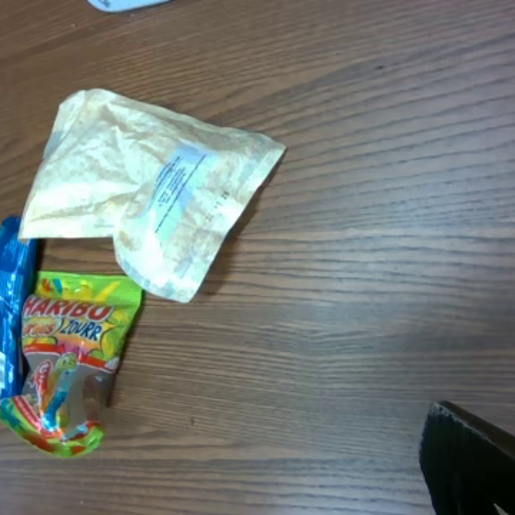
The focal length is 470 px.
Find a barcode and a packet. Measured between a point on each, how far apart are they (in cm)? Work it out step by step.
Barcode: at (0, 355), depth ~ 46.0 cm
Packet: at (149, 179), depth ~ 36.2 cm
Gap in the image plane ~ 22.4 cm
Depth gap = 46.0 - 36.2 = 9.8 cm
Straight-line distance = sqrt(gap in the image plane**2 + depth gap**2) = sqrt(22.4**2 + 9.8**2) = 24.4 cm
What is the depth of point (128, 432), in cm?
41.9
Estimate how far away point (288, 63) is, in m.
0.357
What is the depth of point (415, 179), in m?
0.315
